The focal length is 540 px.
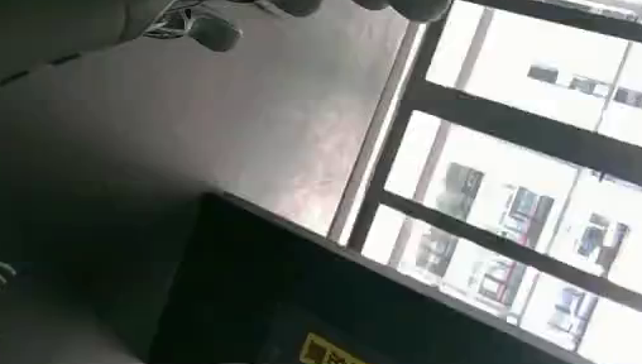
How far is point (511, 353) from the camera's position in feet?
1.136

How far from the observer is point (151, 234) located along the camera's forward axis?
41.3 centimetres

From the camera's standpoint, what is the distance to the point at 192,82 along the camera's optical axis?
0.397 metres

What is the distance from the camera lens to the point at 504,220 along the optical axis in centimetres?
260.2

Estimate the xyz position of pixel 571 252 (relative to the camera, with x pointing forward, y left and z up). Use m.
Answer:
(2.495, -1.140, -0.315)

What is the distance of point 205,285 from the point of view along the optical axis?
17.36 inches

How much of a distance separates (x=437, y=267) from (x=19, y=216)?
254.8 centimetres

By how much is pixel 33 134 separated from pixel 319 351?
0.238m

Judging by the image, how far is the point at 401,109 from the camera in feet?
9.081

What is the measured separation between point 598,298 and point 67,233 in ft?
8.406

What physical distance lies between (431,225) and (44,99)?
2549 millimetres

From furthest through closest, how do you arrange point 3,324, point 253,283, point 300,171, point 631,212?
1. point 631,212
2. point 300,171
3. point 253,283
4. point 3,324

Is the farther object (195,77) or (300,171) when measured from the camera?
(300,171)

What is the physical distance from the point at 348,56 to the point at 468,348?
0.410m

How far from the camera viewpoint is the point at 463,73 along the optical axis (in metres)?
2.821

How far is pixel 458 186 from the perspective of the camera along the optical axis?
268.6 centimetres

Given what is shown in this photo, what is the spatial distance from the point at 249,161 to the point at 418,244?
91.09 inches

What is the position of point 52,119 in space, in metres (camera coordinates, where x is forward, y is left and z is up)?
(0.292, 0.147, 0.035)

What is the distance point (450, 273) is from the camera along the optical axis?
105.68 inches

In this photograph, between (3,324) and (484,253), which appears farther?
(484,253)

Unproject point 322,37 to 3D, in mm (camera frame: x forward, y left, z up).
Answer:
(574, -2, 156)

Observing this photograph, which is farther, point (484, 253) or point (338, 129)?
point (484, 253)

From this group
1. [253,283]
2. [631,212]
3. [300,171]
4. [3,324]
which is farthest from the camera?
[631,212]
